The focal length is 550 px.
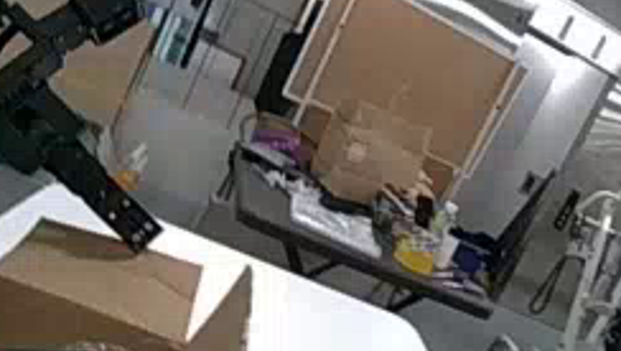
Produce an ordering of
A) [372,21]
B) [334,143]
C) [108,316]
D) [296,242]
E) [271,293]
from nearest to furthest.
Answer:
[108,316] → [271,293] → [296,242] → [334,143] → [372,21]

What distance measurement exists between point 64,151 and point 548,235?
4704mm

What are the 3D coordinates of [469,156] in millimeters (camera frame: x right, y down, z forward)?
(1105, -132, 3759)

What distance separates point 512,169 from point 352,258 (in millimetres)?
3867

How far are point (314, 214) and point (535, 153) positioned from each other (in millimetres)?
3890

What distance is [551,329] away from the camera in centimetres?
453.1

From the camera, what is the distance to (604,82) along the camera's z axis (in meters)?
4.505

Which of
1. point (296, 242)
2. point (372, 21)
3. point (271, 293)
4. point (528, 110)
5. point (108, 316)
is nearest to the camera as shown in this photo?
point (108, 316)

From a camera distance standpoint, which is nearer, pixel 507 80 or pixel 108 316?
pixel 108 316

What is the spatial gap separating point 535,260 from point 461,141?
1.559 m

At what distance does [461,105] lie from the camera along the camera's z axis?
12.039 ft

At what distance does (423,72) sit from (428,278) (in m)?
2.319

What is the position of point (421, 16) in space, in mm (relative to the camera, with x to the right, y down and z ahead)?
(715, -1022, 3491)

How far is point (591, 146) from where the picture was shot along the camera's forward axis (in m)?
4.491

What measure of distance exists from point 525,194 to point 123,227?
490.7 cm

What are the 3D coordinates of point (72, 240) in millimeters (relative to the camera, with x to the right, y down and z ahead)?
(-190, 52, 459)

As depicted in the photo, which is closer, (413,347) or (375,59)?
(413,347)

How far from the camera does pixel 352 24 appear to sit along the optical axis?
3.438 m

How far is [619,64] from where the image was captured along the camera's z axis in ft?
13.864

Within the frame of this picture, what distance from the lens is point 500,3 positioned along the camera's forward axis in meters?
4.361

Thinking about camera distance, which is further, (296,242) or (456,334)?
(456,334)

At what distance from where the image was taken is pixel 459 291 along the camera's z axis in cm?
152.2

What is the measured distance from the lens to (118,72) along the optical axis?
11.041 feet
